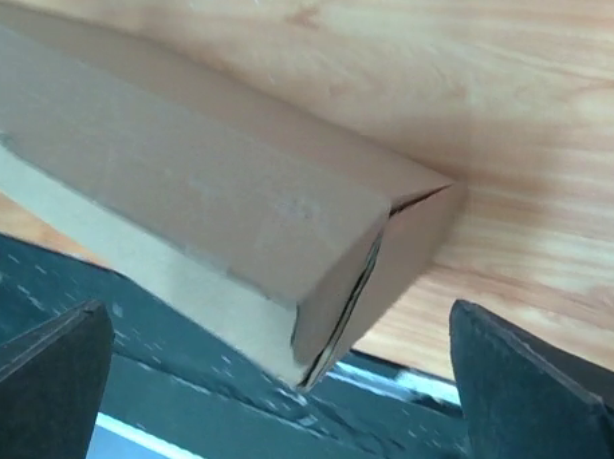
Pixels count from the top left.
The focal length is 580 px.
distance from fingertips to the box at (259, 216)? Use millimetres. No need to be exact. approximately 31 millimetres
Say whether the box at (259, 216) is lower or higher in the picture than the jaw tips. higher
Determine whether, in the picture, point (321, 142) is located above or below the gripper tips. above
